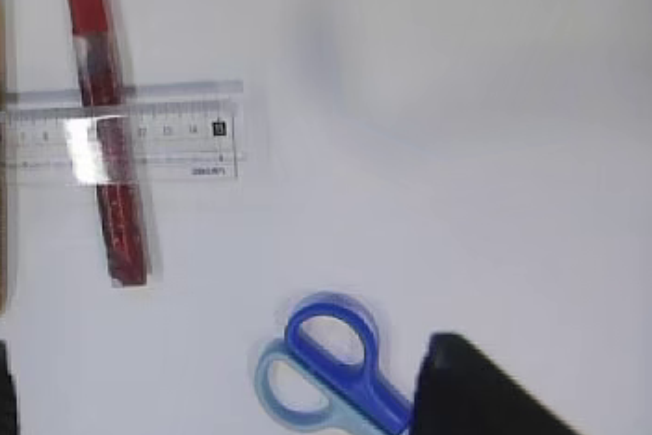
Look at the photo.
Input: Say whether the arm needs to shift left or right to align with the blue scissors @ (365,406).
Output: right
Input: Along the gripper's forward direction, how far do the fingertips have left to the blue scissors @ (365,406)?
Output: The blue scissors @ (365,406) is 6.4 inches ahead.
